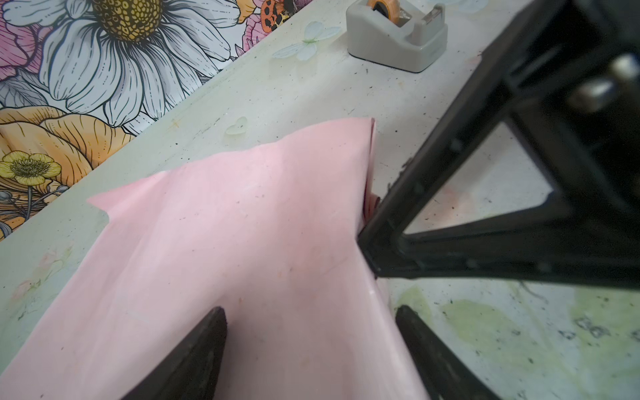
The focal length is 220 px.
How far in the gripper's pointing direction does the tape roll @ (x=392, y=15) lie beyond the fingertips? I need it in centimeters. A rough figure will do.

The tape roll @ (x=392, y=15) is 25 centimeters ahead.

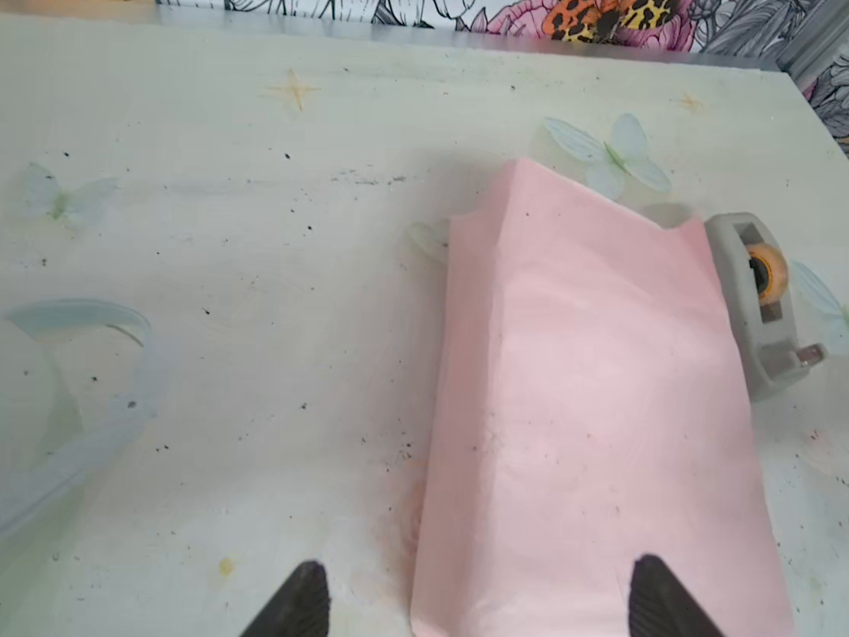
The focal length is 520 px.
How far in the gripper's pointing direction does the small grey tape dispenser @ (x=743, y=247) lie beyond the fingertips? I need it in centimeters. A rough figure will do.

The small grey tape dispenser @ (x=743, y=247) is 27 centimeters ahead.

